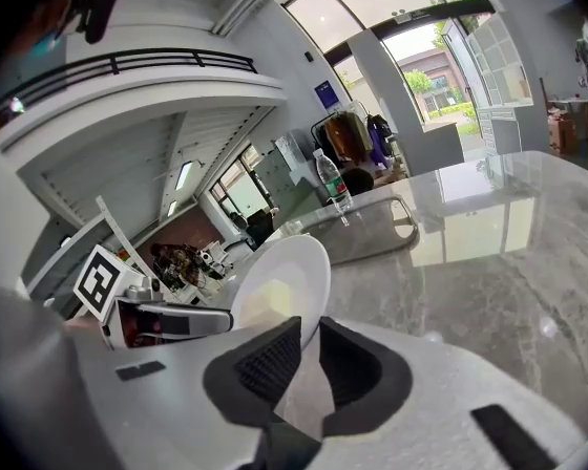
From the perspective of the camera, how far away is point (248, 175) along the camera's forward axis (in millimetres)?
4621

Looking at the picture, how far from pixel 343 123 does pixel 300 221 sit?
254.1 centimetres

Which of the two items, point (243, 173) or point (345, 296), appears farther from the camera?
point (243, 173)

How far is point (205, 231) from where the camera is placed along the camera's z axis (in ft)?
17.914

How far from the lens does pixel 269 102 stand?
2532mm

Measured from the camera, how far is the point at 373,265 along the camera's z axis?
10.39 inches

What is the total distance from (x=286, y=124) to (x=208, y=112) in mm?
1567

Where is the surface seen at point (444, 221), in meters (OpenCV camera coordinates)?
(0.290, -0.028, 0.229)

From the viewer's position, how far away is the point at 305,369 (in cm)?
16.5

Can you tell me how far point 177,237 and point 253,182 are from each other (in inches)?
127.82

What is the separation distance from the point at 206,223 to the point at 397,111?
613.0cm

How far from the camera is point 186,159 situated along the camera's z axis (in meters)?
3.214

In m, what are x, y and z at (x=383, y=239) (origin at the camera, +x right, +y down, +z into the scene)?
(0.186, 0.009, 0.298)

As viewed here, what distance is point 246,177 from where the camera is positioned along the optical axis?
4.697 metres

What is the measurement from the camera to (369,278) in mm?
247

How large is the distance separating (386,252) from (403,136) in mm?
1622

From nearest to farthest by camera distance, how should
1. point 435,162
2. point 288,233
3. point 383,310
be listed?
point 383,310 < point 288,233 < point 435,162

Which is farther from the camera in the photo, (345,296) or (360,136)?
(360,136)

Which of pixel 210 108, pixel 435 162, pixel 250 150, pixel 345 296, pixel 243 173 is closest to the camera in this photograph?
pixel 345 296

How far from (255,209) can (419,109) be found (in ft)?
16.520

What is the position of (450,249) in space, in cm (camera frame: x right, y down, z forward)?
(24.8, 2.1, 18.2)

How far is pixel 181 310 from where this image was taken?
145 millimetres
